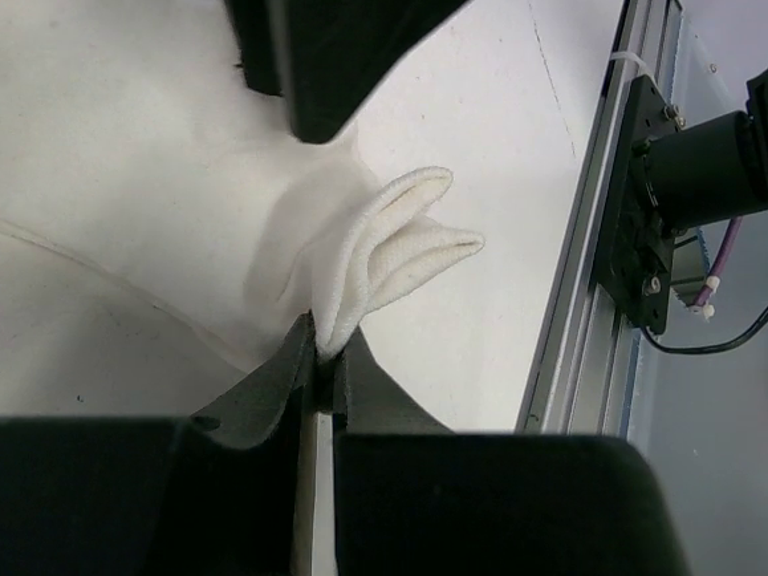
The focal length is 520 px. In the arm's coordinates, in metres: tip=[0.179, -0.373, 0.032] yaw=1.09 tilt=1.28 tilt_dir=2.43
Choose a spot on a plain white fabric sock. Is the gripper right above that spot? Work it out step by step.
Plain white fabric sock: at (382, 250)
Spot straight below the gripper: (331, 327)
Gap right in the picture ≈ 0.003 m
Gap up in the picture ≈ 0.020 m
Picture right, in the arm's axes = (cos(yaw), sin(yaw)) = (cos(1.09), sin(1.09)) = (0.462, 0.887)
Picture up, in the arm's axes = (-sin(yaw), cos(yaw)) = (-0.887, 0.462)
Move = gap right × picture right + gap up × picture up = 0.003 × (0.462, 0.887) + 0.020 × (-0.887, 0.462) = (-0.016, 0.012) m
Goal = tip + move = (0.179, -0.373) + (-0.016, 0.012) = (0.163, -0.361) m
Length of the move = √((-0.016)² + 0.012²) = 0.02000 m
Lined up (within 0.02 m)? 0.02000 ≥ 0.02, so no
